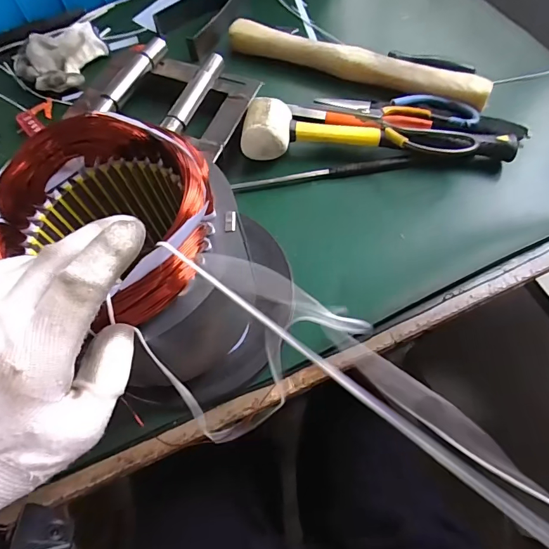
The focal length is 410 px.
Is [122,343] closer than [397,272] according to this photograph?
Yes

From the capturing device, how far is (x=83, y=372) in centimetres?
19.4

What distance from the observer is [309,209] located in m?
0.433

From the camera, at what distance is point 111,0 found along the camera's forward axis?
0.612 m

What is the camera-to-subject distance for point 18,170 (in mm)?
246

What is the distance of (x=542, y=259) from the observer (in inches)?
15.68

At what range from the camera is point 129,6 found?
0.606m

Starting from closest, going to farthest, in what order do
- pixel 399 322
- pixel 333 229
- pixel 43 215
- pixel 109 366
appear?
1. pixel 109 366
2. pixel 43 215
3. pixel 399 322
4. pixel 333 229

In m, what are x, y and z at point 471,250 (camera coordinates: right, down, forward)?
(0.191, -0.024, 0.394)

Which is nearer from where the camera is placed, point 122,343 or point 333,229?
point 122,343

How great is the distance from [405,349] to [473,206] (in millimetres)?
875

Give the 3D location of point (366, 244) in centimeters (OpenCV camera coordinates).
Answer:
(9.4, -3.1, 41.4)

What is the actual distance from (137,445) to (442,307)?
11.84 inches

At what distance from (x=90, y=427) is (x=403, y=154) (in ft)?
1.295

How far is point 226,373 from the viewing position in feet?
1.143

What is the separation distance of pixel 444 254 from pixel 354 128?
16.5 centimetres

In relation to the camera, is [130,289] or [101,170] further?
[101,170]

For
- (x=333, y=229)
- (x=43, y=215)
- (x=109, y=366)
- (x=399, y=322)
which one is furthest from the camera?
(x=333, y=229)

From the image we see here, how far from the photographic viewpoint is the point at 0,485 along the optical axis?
16.9 centimetres

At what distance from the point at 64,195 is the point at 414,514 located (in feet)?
1.583

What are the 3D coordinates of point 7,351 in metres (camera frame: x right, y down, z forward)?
(-0.104, 0.030, 0.158)

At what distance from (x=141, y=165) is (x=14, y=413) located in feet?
0.579

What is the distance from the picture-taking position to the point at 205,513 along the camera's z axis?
0.540 metres
